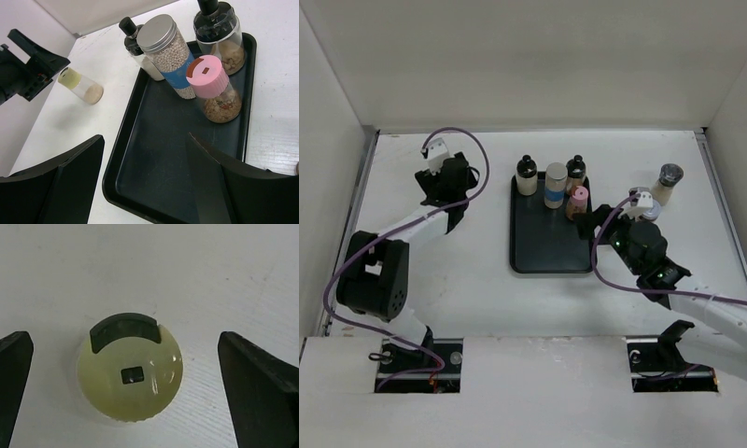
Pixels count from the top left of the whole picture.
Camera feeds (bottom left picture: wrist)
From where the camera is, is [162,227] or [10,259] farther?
[162,227]

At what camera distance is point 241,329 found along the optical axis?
286mm

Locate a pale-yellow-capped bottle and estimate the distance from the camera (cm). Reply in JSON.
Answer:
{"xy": [130, 379], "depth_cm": 15.8}

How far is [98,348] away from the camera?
15.8 centimetres

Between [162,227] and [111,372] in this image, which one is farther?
[162,227]

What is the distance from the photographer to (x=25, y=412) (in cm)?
25.1

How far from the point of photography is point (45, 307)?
264 millimetres

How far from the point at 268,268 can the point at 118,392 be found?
0.197 meters

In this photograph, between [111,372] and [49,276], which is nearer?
[111,372]

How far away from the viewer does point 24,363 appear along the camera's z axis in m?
0.144

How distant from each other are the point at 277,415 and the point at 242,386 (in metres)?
0.031

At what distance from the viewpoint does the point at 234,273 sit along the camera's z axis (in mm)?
293

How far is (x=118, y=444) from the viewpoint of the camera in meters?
0.257

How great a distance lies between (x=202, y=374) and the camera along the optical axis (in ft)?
0.902

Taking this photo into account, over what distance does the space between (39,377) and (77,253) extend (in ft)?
0.318

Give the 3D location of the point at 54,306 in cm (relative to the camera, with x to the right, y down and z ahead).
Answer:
(-7.0, -2.2, 26.5)

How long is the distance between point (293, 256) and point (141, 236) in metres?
0.130

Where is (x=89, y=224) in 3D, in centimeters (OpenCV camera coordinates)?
(-4.7, -8.8, 28.0)
